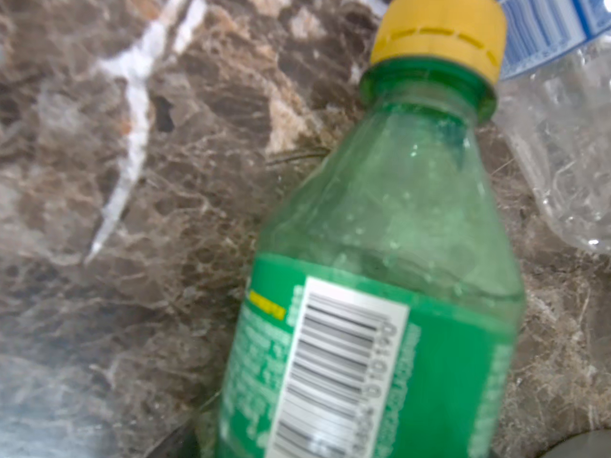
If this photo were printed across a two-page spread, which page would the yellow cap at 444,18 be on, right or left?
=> Right.
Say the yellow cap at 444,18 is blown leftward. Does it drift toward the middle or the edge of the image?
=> The middle.
